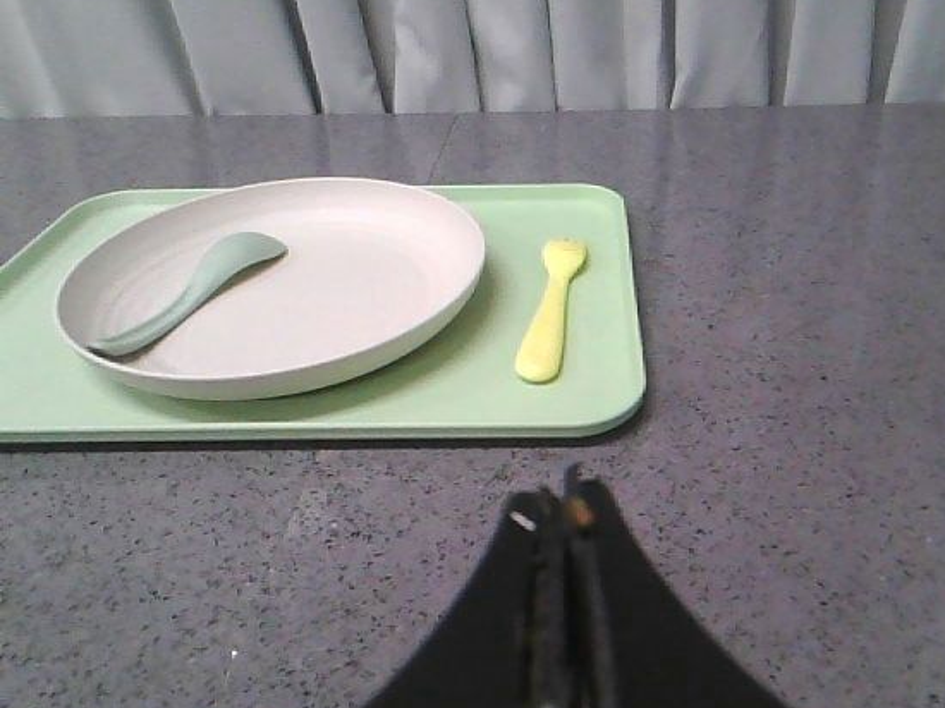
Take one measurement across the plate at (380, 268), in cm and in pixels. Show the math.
Real size ≈ 21.6 cm
Edges: (58, 322), (484, 256)
Size in the image = √((484 - 58)² + (322 - 256)²) = 431 px
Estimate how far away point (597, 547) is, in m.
0.094
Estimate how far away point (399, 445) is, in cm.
38.1
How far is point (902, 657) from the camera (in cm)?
28.1
